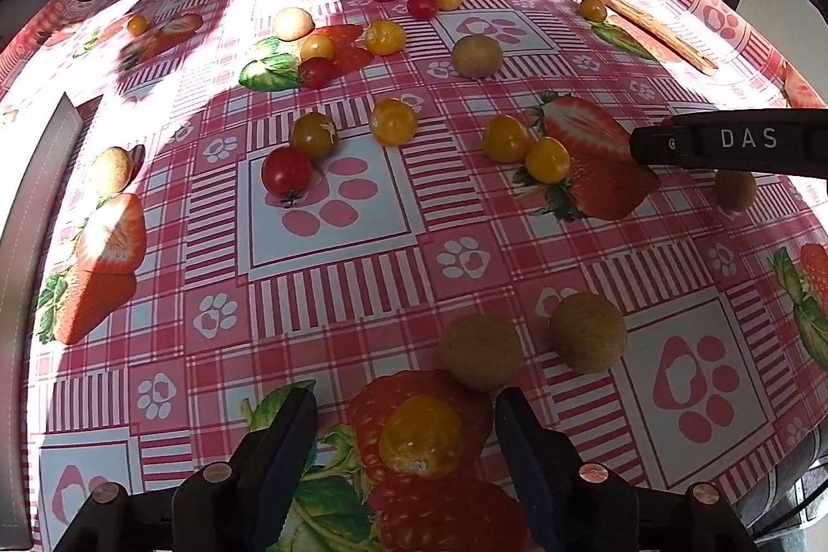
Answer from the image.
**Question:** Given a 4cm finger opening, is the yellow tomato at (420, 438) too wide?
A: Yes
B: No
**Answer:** B

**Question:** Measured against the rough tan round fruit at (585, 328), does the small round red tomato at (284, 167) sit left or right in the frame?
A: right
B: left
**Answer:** B

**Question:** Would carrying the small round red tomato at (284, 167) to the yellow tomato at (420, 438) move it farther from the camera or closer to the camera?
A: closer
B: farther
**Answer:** A

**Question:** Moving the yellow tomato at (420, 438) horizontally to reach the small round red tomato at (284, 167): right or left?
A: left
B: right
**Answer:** A

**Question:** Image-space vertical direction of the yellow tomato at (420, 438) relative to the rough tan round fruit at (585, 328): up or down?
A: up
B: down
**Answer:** B

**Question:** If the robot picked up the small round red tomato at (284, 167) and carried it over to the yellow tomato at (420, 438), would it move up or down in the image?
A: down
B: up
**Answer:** A

